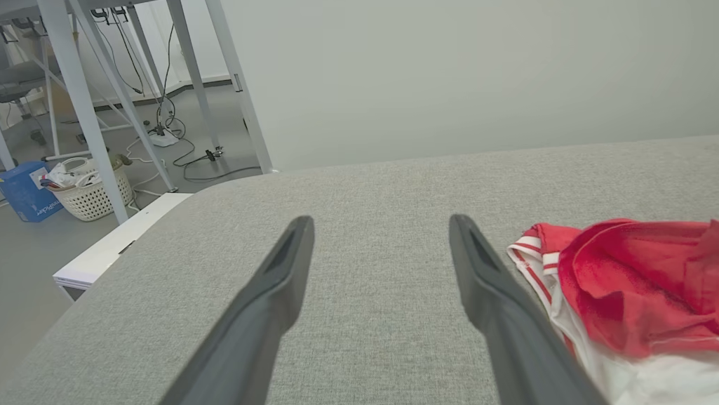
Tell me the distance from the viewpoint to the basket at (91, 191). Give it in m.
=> approximately 1.24 m
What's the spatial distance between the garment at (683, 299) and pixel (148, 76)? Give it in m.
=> approximately 2.96 m
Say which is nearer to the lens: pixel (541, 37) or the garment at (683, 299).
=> the garment at (683, 299)
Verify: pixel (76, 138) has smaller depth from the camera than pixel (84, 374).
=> no
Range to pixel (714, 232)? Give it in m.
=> approximately 0.18 m
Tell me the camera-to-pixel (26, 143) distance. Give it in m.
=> approximately 2.15 m
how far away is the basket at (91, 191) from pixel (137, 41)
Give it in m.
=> approximately 1.51 m
